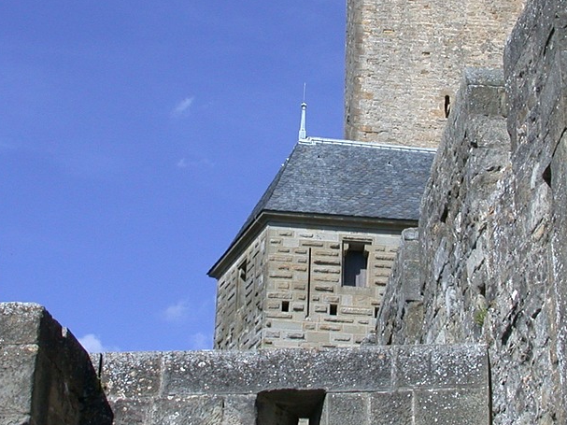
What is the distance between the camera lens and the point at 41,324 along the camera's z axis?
5840 mm

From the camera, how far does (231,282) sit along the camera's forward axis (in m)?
25.7

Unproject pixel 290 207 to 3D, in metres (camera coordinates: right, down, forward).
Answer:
(0.13, -0.08, 23.75)

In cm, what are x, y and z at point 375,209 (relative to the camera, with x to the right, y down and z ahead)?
(165, -5, 2390)

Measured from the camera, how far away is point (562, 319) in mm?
5671

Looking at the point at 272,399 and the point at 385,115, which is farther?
the point at 385,115

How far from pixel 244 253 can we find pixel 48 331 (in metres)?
18.9

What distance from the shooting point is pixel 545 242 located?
20.0 feet

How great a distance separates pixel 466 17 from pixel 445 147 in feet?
102

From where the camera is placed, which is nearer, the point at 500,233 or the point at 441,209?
the point at 500,233

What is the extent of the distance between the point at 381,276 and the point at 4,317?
1765cm

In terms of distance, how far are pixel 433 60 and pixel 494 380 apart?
32.2 metres

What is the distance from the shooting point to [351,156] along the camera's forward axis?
26.2m

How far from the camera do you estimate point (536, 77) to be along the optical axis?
6521 mm

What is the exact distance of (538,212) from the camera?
20.5 feet

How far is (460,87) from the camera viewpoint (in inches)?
313

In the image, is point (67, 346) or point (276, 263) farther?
point (276, 263)

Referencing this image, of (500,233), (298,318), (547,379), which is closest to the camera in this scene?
(547,379)

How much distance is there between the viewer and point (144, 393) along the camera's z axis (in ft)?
20.9

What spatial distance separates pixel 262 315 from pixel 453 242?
50.3 feet

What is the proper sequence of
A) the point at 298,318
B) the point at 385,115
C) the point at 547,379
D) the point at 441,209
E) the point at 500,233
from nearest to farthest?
1. the point at 547,379
2. the point at 500,233
3. the point at 441,209
4. the point at 298,318
5. the point at 385,115

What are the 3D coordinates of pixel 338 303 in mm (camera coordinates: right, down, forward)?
(965, 1581, 23473)

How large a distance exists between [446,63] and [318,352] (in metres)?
32.3
